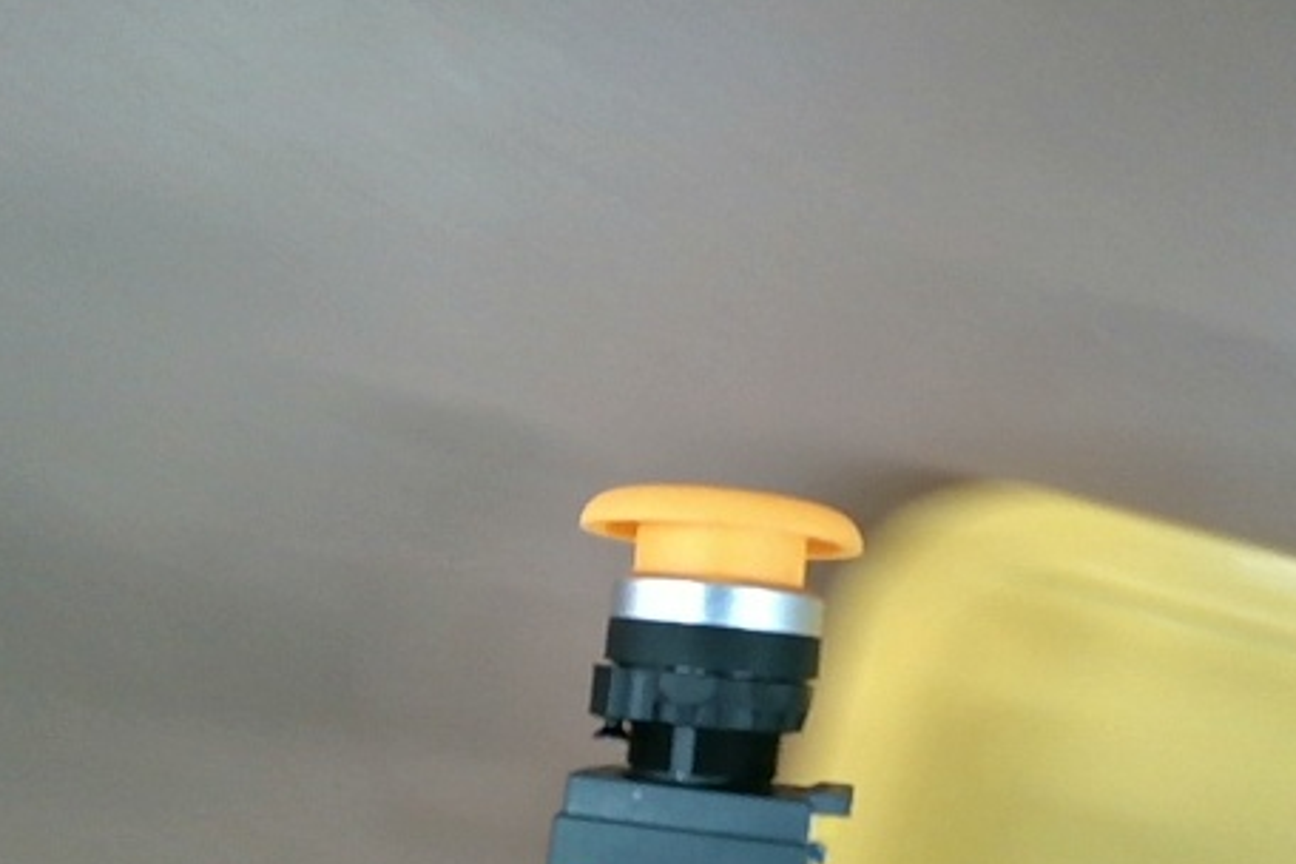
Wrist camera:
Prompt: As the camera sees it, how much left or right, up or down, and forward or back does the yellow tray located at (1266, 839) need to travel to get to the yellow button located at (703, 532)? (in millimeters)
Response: Left: 130mm, up: 68mm and back: 124mm

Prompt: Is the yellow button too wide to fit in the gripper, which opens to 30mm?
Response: No

